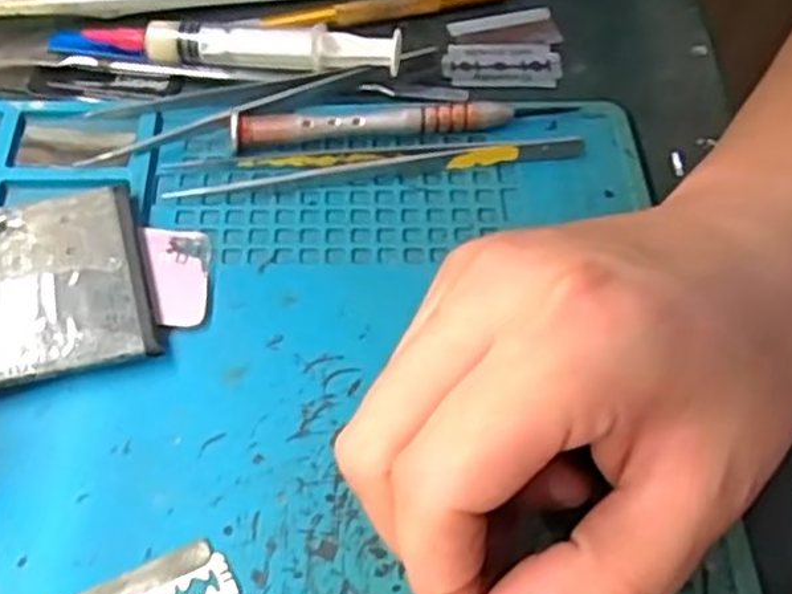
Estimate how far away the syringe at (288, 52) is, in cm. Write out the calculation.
Endpoints: (143, 44), (400, 54)
Physical span ≈ 9.0 cm
Span in the image = sqrt((400 - 143)^2 + (54 - 44)^2) = 257 px
Focal length ≈ 830 px
Depth = focal length * physical span / span in the image = 830 * 9.0 / 257 = 29.1 cm
